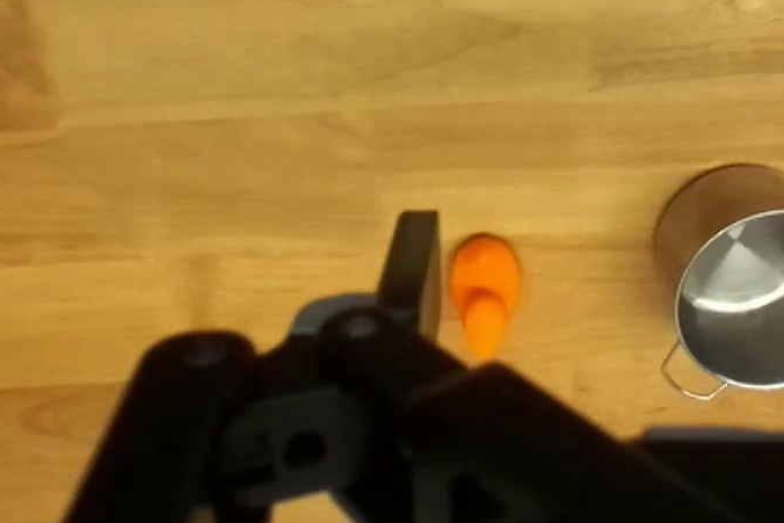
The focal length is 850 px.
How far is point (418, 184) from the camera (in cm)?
44.1
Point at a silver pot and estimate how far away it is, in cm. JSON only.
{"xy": [764, 264], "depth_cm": 44.9}
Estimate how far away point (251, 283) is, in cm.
46.0
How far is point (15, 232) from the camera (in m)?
0.448
